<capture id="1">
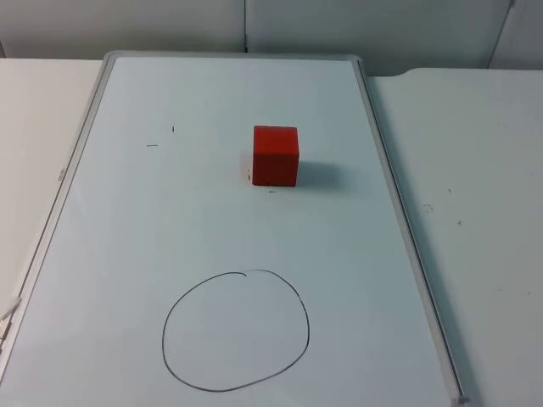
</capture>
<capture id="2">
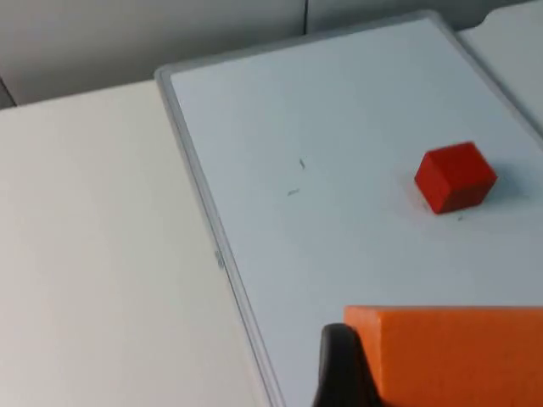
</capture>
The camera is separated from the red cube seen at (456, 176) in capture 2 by 0.492 m.
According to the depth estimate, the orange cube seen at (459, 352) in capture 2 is 0.090 m from the camera.
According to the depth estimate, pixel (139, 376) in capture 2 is 0.439 m from the camera.
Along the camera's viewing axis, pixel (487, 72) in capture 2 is 0.655 m out.
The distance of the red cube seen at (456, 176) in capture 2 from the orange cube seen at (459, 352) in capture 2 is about 0.429 m.
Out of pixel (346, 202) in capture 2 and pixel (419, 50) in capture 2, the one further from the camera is pixel (419, 50) in capture 2.
